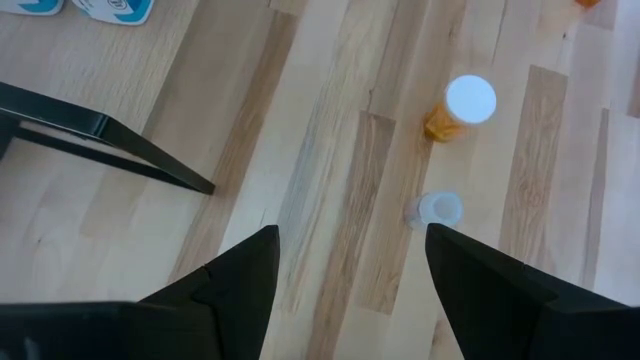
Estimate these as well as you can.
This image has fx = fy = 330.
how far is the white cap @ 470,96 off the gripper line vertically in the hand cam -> Up: 3.1 centimeters.
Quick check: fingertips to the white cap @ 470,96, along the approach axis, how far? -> 19.5 centimeters.
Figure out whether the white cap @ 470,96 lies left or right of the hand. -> Right.
